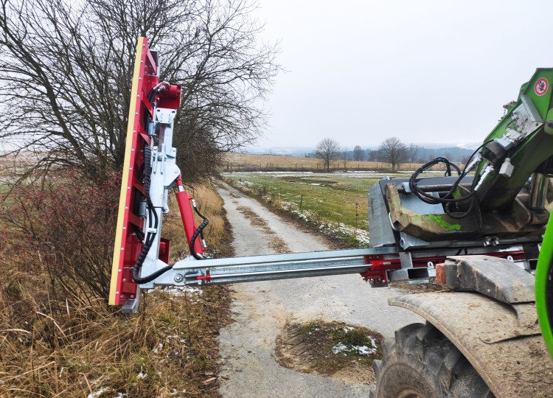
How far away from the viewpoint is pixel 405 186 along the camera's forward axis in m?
3.70

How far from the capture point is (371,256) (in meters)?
3.20

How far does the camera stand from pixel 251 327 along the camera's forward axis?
5098mm

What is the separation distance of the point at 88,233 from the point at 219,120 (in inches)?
279

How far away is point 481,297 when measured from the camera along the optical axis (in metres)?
1.73

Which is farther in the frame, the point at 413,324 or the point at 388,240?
the point at 388,240

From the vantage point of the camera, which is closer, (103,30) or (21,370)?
(21,370)

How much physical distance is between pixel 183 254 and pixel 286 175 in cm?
4764

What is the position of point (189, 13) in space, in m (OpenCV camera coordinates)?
(-2.26, -4.83, 8.77)

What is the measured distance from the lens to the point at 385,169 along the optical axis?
6912 cm

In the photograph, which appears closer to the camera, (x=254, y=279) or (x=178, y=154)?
(x=254, y=279)

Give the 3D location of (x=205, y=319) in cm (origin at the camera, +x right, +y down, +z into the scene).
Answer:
(-108, 183, 512)

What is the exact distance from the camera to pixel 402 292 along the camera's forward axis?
6.32 m

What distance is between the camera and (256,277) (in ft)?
9.39

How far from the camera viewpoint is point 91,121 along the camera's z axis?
25.9 feet

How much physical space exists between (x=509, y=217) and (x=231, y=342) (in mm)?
3686

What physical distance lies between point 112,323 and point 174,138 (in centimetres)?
646

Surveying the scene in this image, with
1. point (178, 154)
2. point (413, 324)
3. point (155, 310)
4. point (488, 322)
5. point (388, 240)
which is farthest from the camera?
point (178, 154)

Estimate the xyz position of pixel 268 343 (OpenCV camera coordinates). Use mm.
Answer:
(-116, 1977, 4617)

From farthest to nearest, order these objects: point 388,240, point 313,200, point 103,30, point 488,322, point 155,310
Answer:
1. point 313,200
2. point 103,30
3. point 155,310
4. point 388,240
5. point 488,322

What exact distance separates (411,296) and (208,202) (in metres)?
15.1

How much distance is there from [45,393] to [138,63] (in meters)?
2.88

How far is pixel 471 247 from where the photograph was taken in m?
3.38
